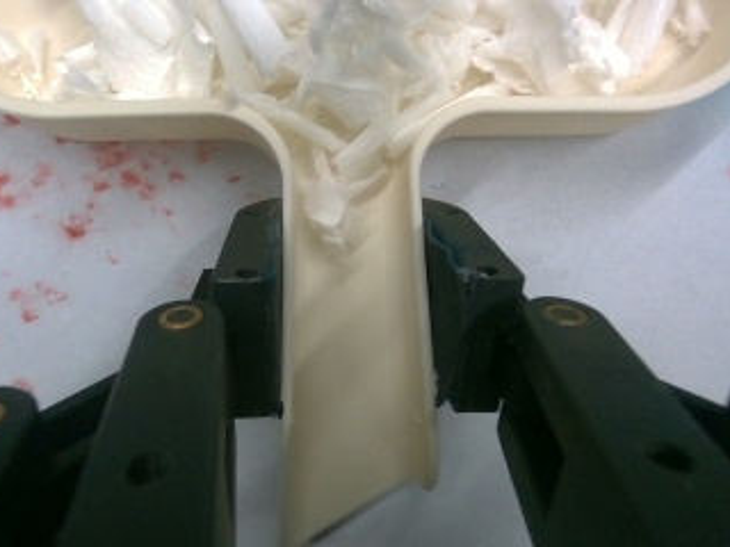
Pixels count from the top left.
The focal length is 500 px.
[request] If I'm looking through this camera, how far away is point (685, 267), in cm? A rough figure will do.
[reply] Around 12 cm.
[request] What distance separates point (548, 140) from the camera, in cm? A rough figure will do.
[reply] Around 12 cm.
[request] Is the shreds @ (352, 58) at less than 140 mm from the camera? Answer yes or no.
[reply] Yes.
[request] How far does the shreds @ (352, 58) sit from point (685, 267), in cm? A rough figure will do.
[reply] Around 9 cm.
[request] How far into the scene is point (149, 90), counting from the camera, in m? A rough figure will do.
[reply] Around 0.10 m.
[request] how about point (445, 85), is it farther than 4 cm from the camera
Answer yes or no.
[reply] Yes.
